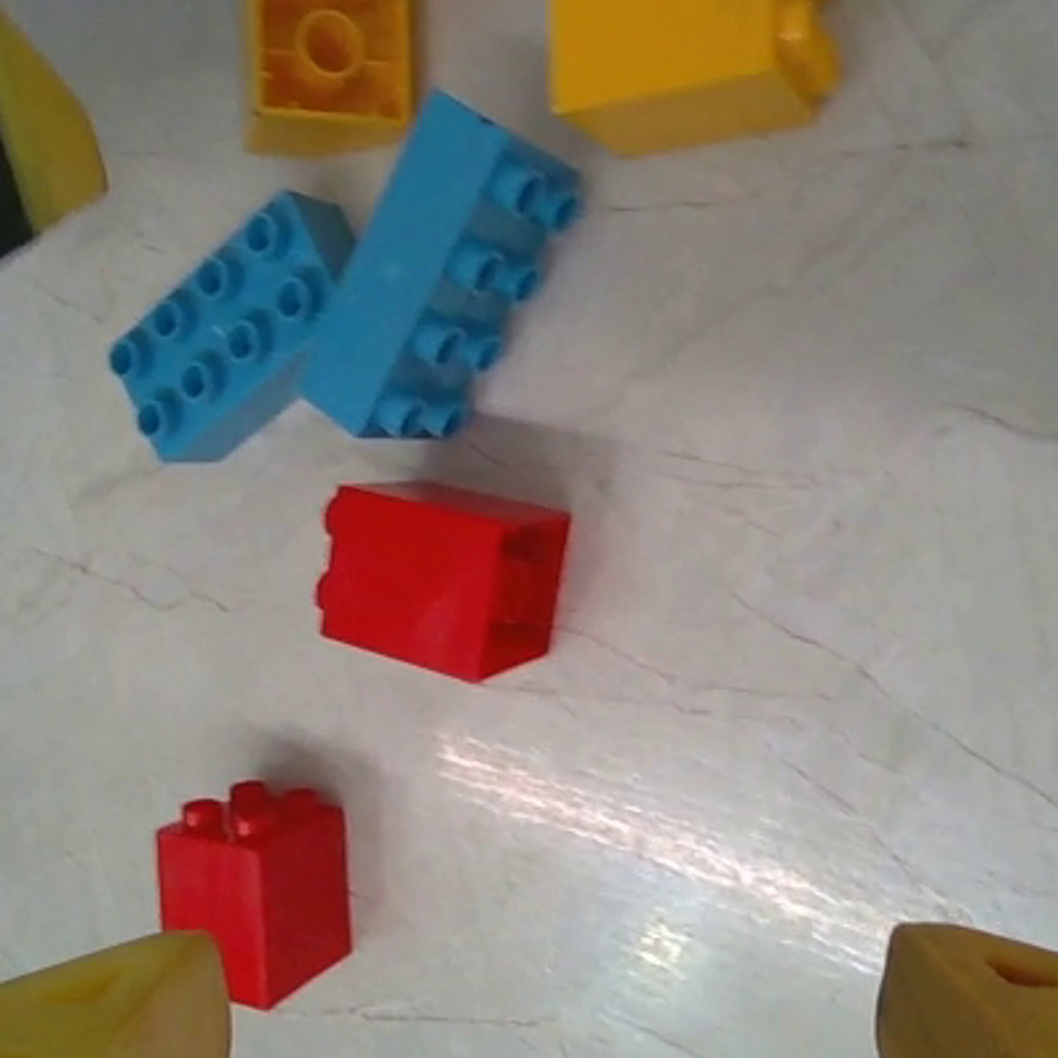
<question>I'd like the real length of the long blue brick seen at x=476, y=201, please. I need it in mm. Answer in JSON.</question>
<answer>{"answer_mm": 62}</answer>
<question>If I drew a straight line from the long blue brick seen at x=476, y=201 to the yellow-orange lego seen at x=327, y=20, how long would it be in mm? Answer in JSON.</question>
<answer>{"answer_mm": 61}</answer>
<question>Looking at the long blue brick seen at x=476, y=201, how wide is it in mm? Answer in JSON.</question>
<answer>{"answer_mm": 34}</answer>
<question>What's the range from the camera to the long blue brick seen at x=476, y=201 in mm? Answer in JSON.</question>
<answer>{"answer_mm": 189}</answer>
